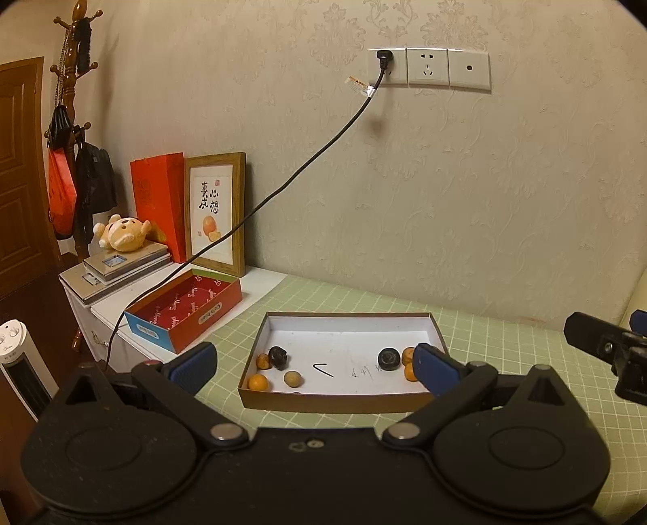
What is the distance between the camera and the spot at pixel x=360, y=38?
approximately 498 mm
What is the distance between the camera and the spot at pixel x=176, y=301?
approximately 700 mm
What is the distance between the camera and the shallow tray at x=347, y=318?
approximately 571 mm
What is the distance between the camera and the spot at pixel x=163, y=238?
approximately 913 mm
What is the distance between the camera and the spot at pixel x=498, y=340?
approximately 522 mm
